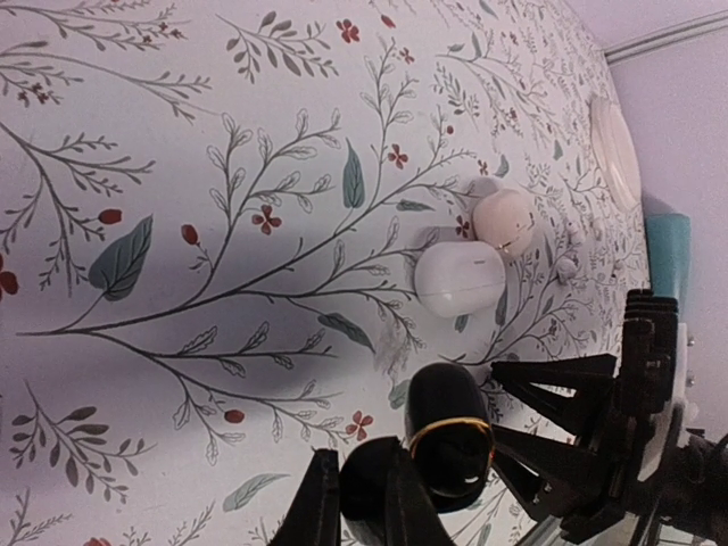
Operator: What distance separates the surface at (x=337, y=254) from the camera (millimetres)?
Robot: The surface at (x=337, y=254) sits about 175 mm away.
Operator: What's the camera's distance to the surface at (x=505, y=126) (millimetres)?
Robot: Estimated at 286 mm.
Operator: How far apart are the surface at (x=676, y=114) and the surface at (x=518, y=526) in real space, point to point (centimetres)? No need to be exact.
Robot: Roughly 81 cm.
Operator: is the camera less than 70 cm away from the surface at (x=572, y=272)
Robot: yes
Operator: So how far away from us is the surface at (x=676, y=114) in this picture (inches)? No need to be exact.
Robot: Approximately 23 in.
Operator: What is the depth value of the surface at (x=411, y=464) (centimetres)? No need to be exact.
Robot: I'd say 8 cm.
